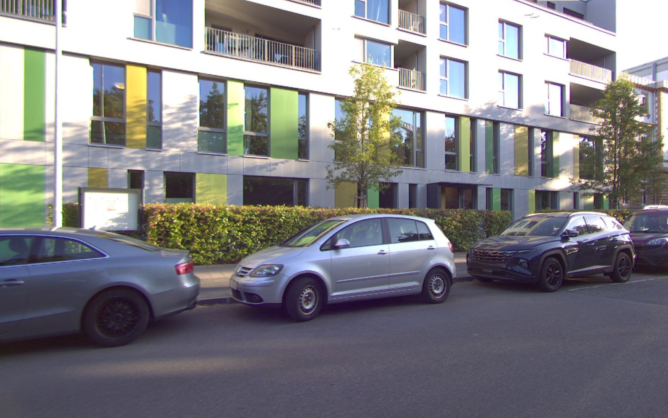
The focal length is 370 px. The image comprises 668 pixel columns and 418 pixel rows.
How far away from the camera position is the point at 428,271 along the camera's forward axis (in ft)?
21.8

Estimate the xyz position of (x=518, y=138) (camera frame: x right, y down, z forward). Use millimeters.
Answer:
(11156, -4074, 22848)

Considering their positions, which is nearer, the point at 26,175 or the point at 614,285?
the point at 614,285

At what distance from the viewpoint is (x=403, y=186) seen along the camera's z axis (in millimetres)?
18953

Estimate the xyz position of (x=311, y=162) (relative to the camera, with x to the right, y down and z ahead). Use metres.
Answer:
(-1.00, -2.00, 16.77)

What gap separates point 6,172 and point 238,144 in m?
7.59

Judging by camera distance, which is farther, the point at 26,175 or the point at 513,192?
the point at 513,192

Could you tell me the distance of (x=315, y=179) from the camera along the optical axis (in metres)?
16.8

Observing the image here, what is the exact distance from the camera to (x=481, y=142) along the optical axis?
2144cm

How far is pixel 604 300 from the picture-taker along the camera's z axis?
6554 mm

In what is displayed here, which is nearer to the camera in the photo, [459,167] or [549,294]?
[549,294]

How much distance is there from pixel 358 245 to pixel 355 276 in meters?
0.48

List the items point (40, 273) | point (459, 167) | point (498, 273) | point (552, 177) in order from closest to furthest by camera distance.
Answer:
1. point (40, 273)
2. point (498, 273)
3. point (459, 167)
4. point (552, 177)

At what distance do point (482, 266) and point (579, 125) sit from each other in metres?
22.7

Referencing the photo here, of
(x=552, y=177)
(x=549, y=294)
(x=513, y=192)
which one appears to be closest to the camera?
(x=549, y=294)

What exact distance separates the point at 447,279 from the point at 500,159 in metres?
17.6

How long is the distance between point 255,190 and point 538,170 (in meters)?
38.3

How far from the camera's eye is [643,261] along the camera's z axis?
1043 centimetres

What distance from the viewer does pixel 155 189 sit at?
1393 cm

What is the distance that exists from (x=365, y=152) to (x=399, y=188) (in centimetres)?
569

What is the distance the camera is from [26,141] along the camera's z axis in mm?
12243

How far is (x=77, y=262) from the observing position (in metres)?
4.31

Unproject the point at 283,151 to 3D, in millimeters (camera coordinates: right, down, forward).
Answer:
(-2184, -2387, 16159)
